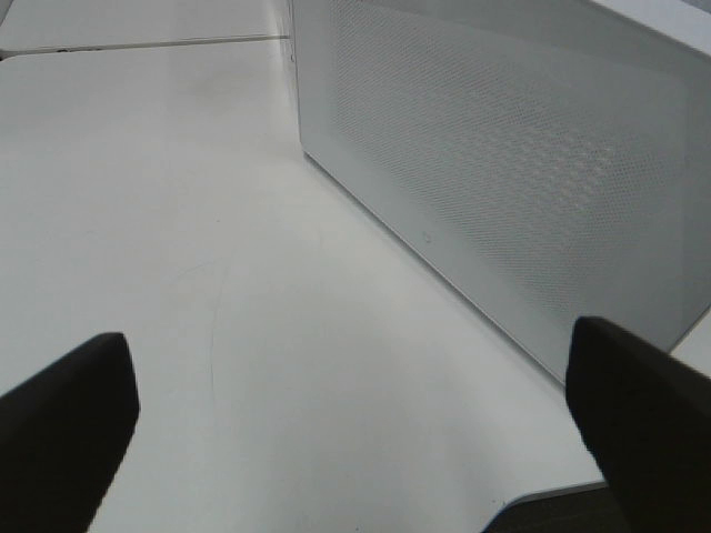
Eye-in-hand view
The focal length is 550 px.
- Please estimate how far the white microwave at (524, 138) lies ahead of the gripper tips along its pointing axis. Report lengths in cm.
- 18.5 centimetres
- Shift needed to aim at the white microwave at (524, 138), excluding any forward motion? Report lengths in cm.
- 9.2 centimetres right; 2.1 centimetres up
